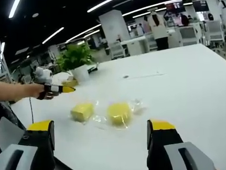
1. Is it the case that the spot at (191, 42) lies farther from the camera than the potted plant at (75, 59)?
Yes
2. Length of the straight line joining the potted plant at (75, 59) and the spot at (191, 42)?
Approximately 2427 millimetres
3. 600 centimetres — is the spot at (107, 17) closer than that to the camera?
Yes
